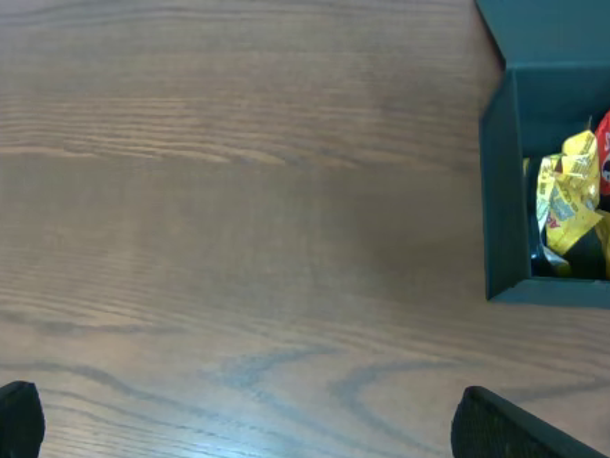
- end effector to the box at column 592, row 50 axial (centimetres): 32.4
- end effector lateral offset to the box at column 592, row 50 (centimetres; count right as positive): +28.2
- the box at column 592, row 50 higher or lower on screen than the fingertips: higher
